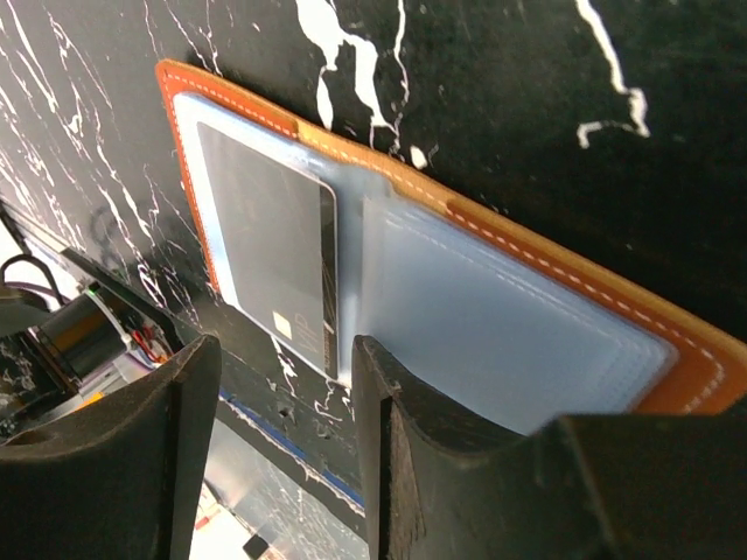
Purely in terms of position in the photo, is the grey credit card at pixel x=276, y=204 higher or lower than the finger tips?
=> Higher
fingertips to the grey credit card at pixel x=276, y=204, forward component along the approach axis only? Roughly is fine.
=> ~25 millimeters
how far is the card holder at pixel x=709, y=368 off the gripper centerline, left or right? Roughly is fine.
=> Right: 72 millimeters
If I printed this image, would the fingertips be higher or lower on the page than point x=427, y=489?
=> Higher
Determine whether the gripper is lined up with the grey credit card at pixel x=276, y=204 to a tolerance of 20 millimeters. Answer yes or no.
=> No
